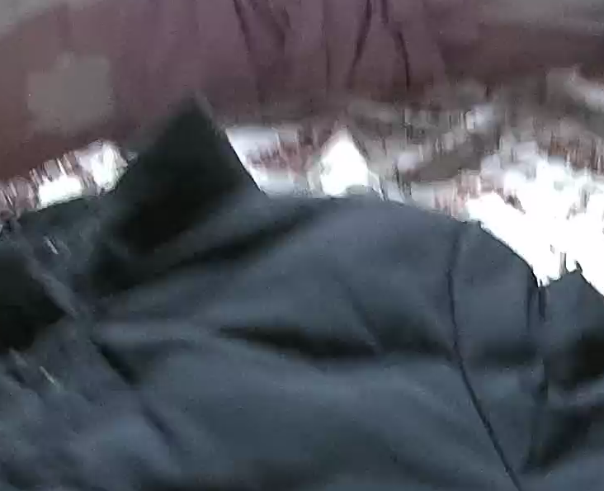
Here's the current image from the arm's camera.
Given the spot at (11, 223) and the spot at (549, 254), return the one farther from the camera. The spot at (549, 254) is further.
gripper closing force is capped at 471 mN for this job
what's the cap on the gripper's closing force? 471 mN
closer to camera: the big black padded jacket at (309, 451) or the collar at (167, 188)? The closer one is the big black padded jacket.
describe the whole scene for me a dark garment with seams and a pointed collar fills most of the lower part of the view. behind it is a bright, patterned white and brownish surface, with folded purplish-brown fabric along the top. the picture is quite blurry.
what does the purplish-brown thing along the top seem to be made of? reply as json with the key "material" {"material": "fabric"}
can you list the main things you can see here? a dark jacket, purplish-brown fabric, a patterned surface
